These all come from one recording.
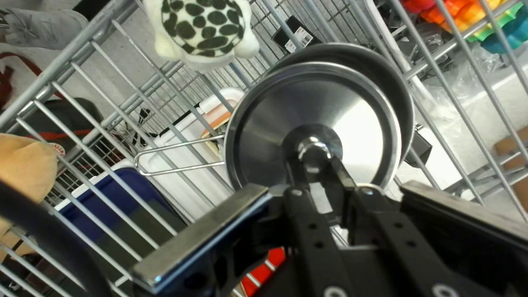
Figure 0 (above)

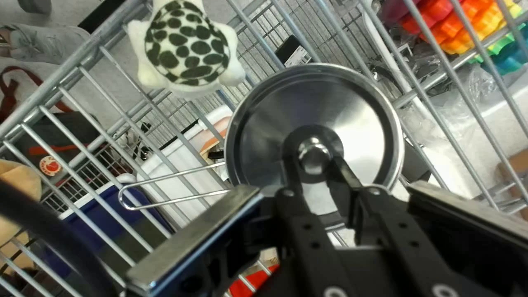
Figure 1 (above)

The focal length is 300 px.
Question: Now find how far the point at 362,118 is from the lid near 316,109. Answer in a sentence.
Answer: The straight-line distance between the lid near 316,109 and the point at 362,118 is 2.7 cm.

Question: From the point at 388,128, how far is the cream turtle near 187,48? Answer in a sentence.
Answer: Measured in 3D, the distance from the point at 388,128 to the cream turtle near 187,48 is 11.9 cm.

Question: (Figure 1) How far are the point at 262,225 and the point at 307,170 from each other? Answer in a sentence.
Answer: The segment joining the point at 262,225 and the point at 307,170 has a length of 5.9 cm.

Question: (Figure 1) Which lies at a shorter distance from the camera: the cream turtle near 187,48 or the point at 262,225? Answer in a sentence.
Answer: Of the cream turtle near 187,48 and the point at 262,225, nearest the camera position is the point at 262,225.

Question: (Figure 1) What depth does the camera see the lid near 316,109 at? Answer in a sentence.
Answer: The lid near 316,109 is at a depth of 17.2 cm.

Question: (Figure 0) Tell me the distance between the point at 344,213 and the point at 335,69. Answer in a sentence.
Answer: The point at 344,213 and the point at 335,69 are 7.9 cm apart.

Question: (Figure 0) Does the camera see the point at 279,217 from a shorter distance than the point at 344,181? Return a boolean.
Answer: True

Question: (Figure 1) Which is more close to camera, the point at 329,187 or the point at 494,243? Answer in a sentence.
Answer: Of the point at 329,187 and the point at 494,243, the camera is closer to the point at 494,243.

